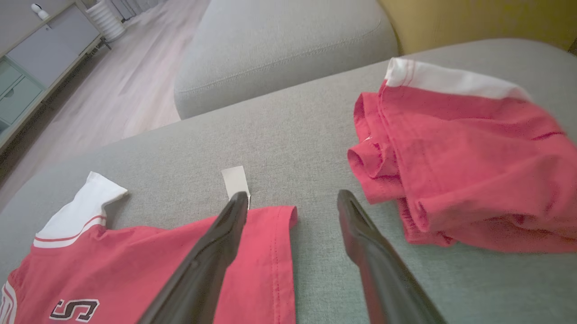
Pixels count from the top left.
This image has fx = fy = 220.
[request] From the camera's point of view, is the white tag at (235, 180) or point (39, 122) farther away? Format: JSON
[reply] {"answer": "point (39, 122)"}
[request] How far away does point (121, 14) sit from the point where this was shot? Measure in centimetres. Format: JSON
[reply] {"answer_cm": 302.9}
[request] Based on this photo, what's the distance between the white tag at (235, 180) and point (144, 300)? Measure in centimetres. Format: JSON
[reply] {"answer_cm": 14.4}
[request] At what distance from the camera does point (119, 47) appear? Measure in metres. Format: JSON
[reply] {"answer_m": 2.356}
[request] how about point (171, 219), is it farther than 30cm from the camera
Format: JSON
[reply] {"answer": false}
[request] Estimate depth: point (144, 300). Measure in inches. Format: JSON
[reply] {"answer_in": 8.1}
